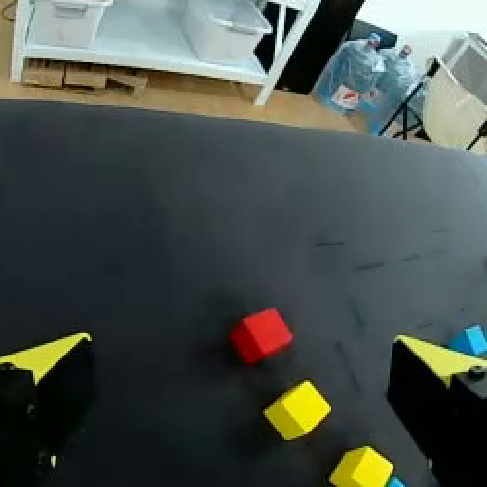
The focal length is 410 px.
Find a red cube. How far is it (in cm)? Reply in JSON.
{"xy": [263, 334], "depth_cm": 28.1}
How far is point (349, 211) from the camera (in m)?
0.46
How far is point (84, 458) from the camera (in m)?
0.20
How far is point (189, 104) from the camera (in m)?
1.70
